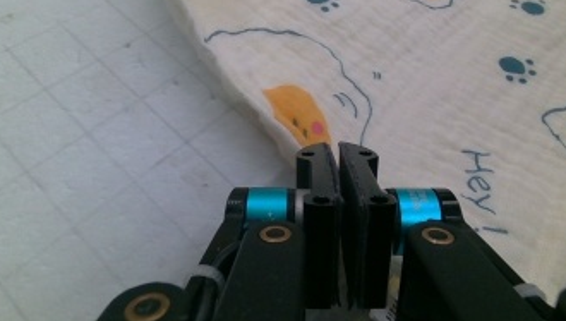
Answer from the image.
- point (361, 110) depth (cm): 13.3
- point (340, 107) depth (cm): 13.3
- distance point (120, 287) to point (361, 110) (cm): 9.4
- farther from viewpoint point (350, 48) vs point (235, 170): point (350, 48)
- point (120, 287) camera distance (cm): 9.8
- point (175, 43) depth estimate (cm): 14.1
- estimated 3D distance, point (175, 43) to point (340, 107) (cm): 6.6
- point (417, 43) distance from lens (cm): 15.3
